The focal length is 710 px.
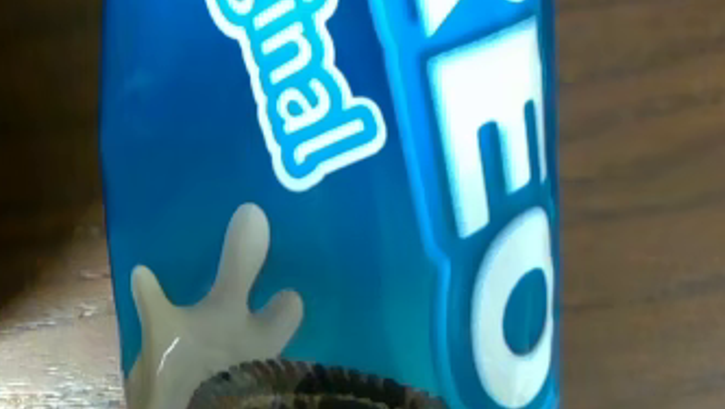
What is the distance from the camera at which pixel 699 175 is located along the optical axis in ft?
0.324

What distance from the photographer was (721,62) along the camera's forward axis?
0.098 meters

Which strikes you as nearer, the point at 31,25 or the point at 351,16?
the point at 351,16

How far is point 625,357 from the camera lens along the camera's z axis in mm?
100

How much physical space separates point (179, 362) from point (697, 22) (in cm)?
8.1

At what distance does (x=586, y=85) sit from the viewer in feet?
0.317

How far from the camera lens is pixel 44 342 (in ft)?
0.307

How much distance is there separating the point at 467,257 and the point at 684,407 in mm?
62

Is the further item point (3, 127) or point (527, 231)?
point (3, 127)

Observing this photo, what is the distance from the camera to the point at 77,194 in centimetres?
9.3

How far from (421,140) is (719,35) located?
0.203 ft

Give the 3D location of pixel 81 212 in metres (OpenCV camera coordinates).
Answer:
(-0.037, 0.001, 0.093)

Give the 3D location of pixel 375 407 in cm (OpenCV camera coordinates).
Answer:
(0.1, 1.7, 5.7)

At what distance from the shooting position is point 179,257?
0.196 ft

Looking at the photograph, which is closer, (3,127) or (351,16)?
(351,16)

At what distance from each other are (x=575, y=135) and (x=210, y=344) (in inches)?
2.37

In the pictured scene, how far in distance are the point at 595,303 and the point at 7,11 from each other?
0.288 ft

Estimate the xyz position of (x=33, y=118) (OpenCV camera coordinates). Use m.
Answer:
(-0.043, -0.011, 0.092)

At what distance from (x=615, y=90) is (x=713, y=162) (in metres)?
0.017

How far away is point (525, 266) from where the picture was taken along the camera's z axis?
6.0cm

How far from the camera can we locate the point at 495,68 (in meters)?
0.059
